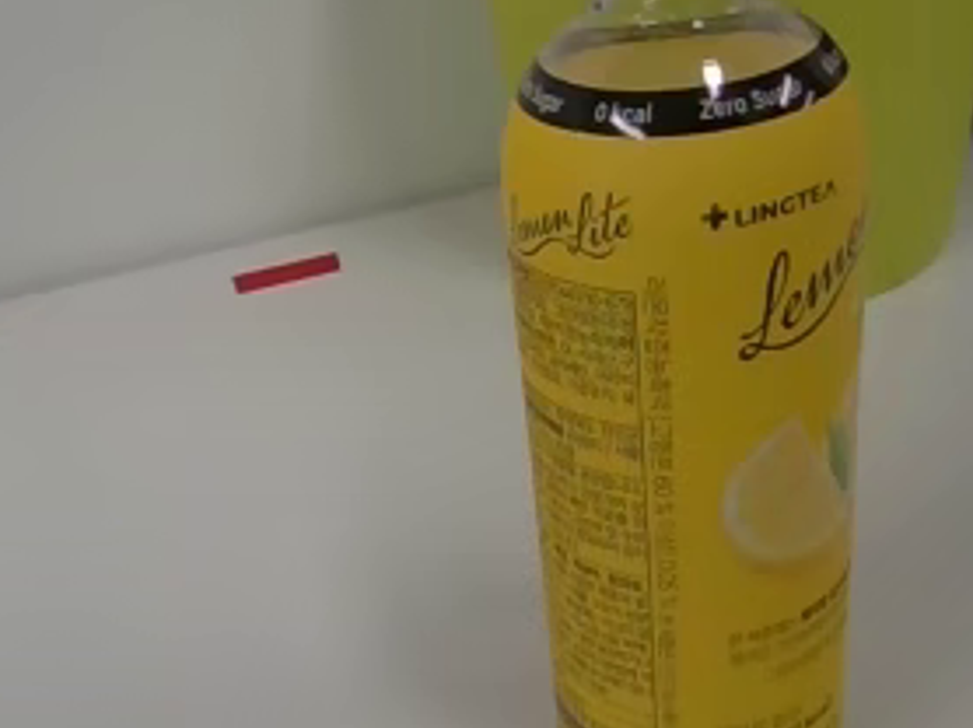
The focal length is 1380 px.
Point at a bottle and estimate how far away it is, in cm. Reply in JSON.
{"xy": [684, 204], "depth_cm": 21.6}
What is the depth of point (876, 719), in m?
0.33
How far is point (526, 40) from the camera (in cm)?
47.3
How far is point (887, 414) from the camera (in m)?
0.43
